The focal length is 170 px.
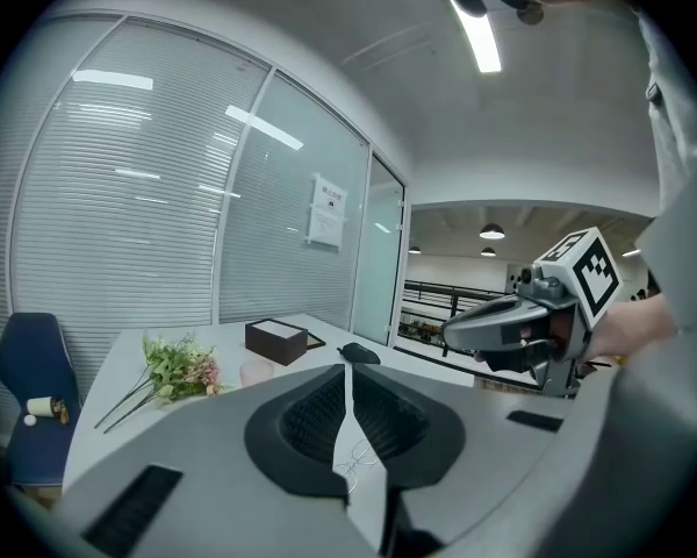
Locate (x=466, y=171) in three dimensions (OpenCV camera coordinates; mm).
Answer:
(1685, -1547, 2011)

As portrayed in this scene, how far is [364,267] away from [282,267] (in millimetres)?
924

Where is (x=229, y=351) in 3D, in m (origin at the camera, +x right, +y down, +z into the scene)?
(-0.423, 0.257, 0.525)

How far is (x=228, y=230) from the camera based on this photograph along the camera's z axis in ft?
2.50

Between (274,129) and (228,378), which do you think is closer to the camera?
(228,378)

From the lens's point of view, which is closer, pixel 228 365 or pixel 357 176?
pixel 228 365

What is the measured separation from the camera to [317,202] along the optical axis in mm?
1165

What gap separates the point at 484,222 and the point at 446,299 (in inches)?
79.76

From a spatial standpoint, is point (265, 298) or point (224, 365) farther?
point (265, 298)

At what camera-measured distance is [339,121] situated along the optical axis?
1.22 metres

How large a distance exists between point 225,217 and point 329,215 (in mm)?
721

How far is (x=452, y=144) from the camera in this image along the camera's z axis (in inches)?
82.97

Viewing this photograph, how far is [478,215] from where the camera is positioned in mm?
2915

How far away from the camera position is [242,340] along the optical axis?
0.64 meters

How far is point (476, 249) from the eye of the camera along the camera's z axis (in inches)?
125.15

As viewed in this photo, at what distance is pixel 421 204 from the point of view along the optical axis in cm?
246.1

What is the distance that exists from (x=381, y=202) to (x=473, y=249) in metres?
2.55
